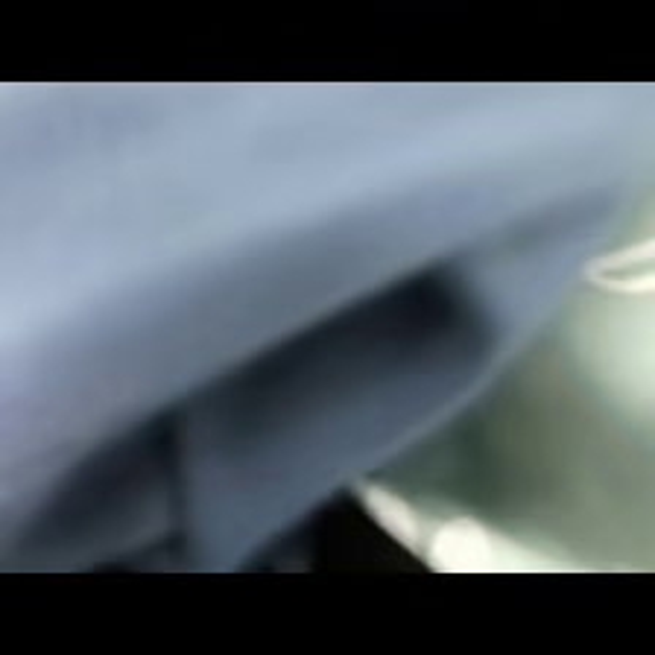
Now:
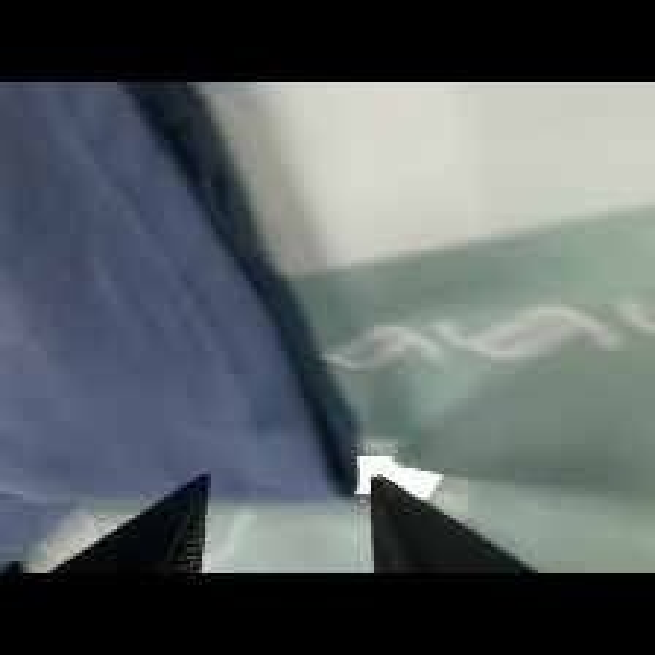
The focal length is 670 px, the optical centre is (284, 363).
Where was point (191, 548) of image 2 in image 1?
on the gripper
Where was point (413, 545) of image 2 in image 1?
on the gripper
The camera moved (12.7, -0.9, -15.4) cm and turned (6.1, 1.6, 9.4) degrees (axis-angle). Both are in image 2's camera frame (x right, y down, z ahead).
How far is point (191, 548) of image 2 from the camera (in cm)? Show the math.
Same point in image 1: it moves with the camera, so can't triangulate
Estimated depth ≈ 17.0 cm
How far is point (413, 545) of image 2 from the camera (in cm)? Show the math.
Same point in image 1: it moves with the camera, so can't triangulate
Estimated depth ≈ 15.4 cm
